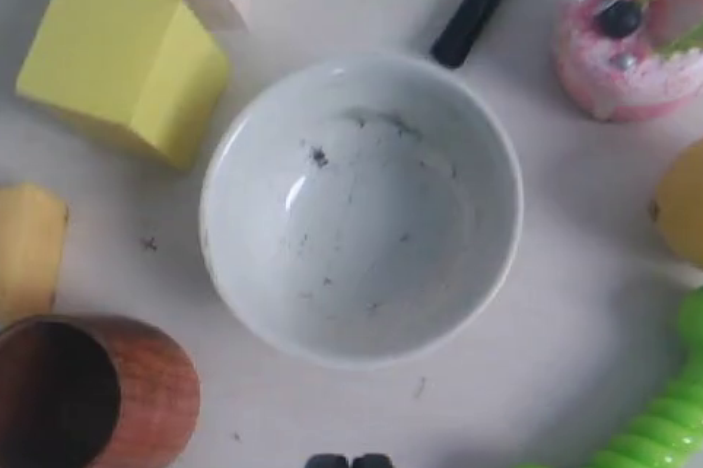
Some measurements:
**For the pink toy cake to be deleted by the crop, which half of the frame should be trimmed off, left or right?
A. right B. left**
A. right

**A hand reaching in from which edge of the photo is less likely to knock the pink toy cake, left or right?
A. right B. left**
B. left

